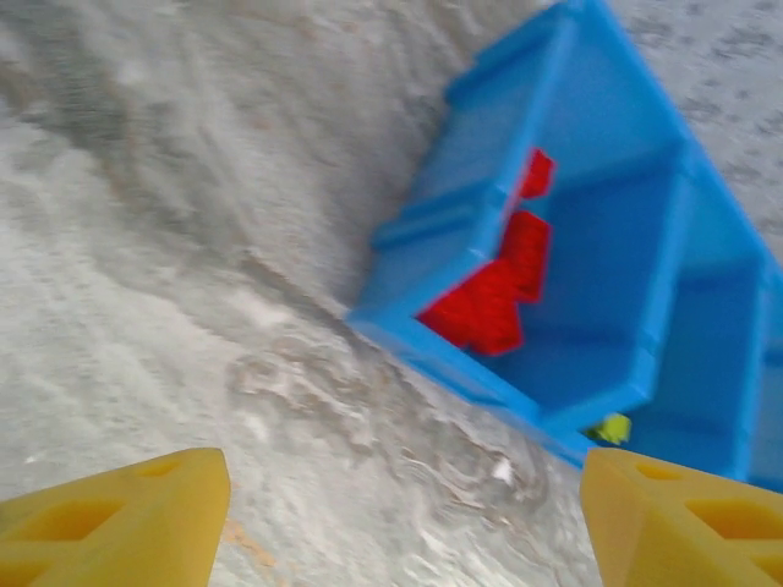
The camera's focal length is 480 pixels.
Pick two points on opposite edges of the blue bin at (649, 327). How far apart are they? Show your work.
Actual size ~ 24.0 cm
Edge pixels: (528, 431), (698, 144)
Size in pixels = sqrt((698 - 528)**2 + (431 - 144)**2) = 334 px
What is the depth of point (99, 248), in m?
0.226
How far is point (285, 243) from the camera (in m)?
0.281
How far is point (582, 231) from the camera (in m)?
0.374
